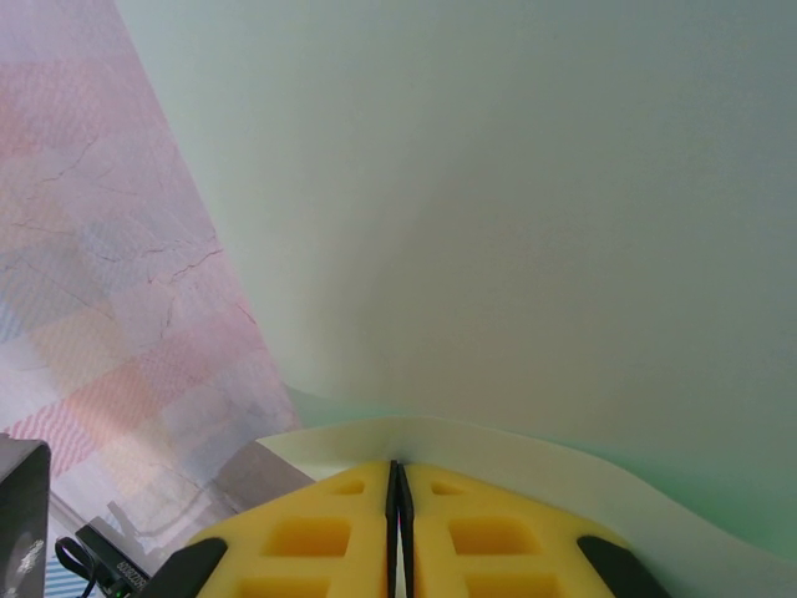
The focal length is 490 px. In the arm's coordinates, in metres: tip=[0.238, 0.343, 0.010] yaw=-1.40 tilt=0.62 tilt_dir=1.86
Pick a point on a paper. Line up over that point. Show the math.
Paper: at (693, 557)
Where the gripper would land: (404, 479)
Offset right in the picture ~ 0.044 m
Offset up in the picture ~ 0.022 m (as if seen from straight overhead; perspective puts the point's pixel below the landing spot)
Picture right, in the arm's axes = (cos(yaw), sin(yaw)) = (cos(-1.40), sin(-1.40)) = (0.170, -0.985)
Picture up, in the arm's axes = (-sin(yaw), cos(yaw)) = (0.985, 0.170)
Move = offset right * picture right + offset up * picture up = 0.044 * (0.170, -0.985) + 0.022 * (0.985, 0.170) = (0.029, -0.040) m
New position = tip + move = (0.238, 0.343) + (0.029, -0.040) = (0.267, 0.303) m
Length of the move = sqrt(0.029**2 + (-0.040)**2) = 0.049 m
Already lined up (within 0.02 m)? 0.049 >= 0.02, so no
